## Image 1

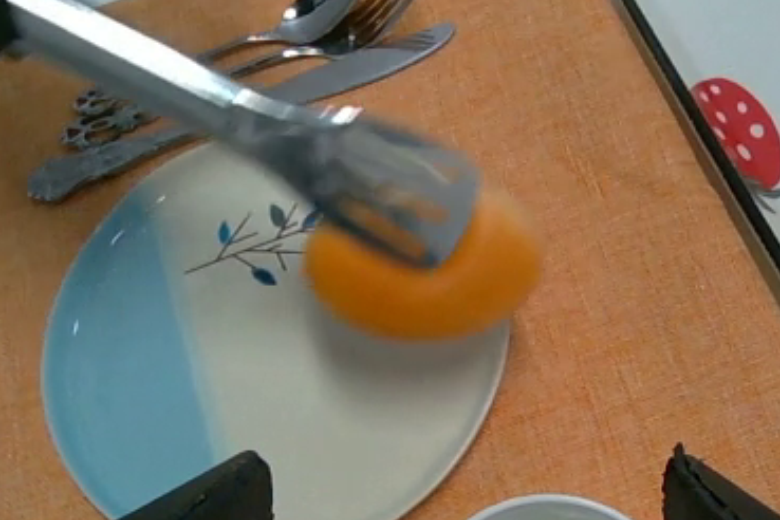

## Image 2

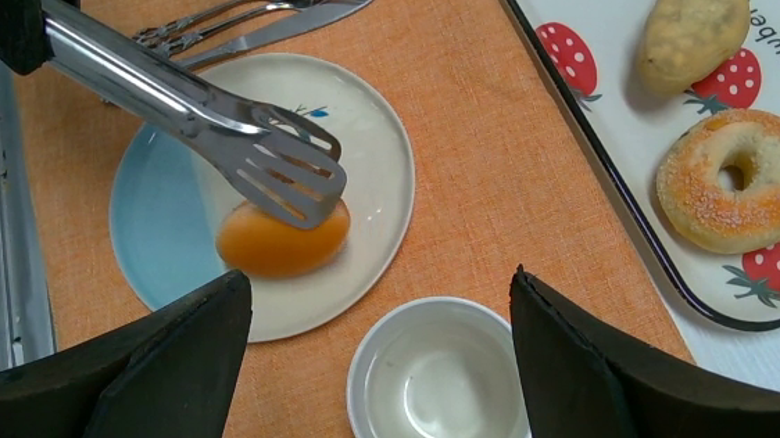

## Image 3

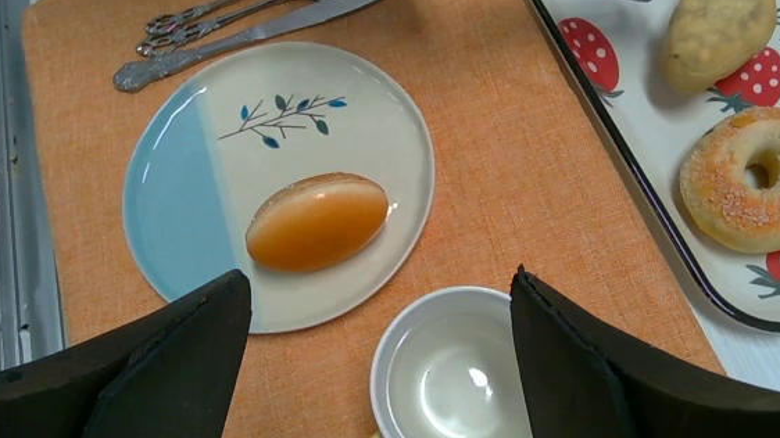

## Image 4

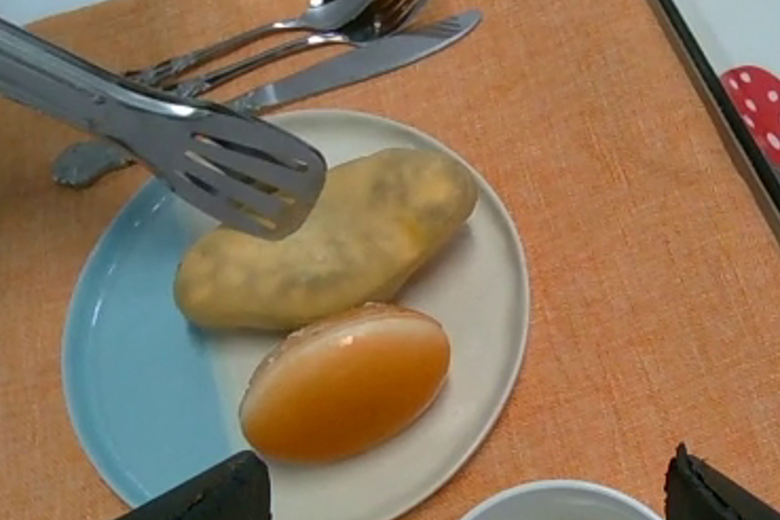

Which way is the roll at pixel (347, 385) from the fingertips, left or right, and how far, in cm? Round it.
5 cm to the left
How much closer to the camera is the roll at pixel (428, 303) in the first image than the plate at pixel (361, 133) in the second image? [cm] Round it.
8 cm
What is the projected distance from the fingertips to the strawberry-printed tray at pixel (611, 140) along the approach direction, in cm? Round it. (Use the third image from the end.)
20 cm
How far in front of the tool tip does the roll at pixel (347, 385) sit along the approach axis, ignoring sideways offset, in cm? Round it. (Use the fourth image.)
11 cm
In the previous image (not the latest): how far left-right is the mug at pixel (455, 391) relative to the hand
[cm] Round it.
3 cm to the right
